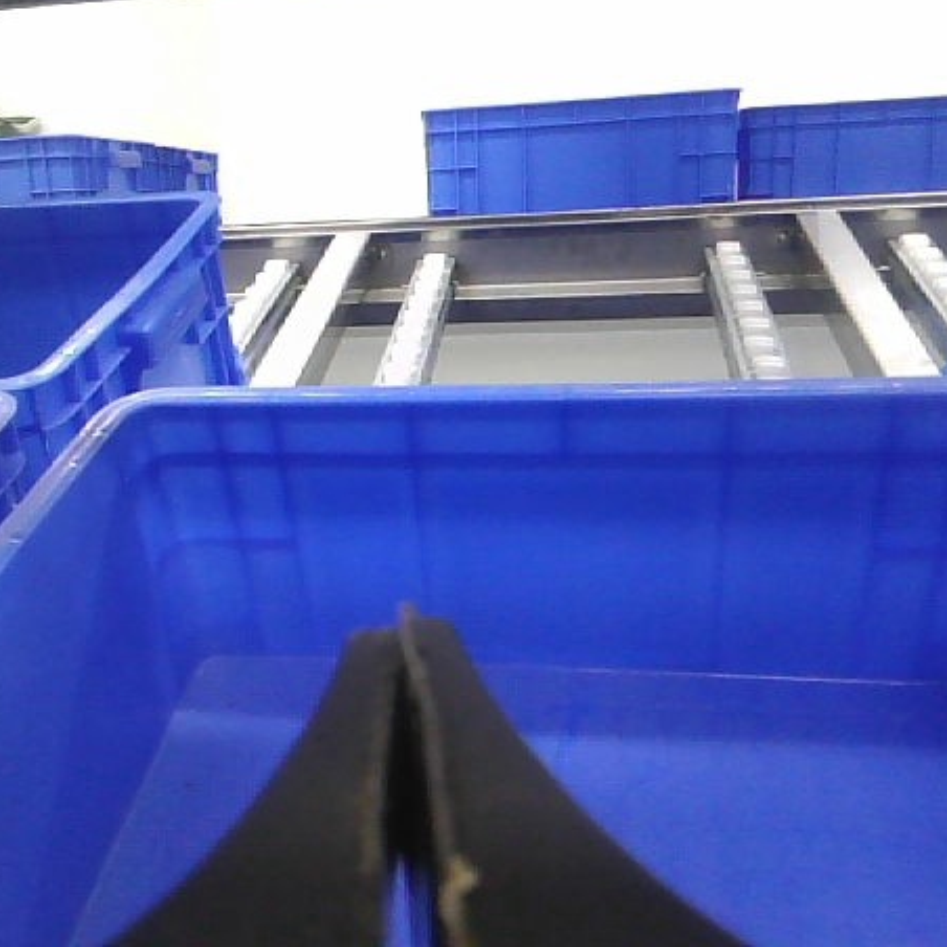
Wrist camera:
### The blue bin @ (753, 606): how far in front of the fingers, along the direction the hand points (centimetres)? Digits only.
33.1

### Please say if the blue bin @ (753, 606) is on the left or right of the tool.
right

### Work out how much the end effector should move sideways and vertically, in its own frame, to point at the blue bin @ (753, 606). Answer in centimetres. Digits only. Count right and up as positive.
17.0, -18.3

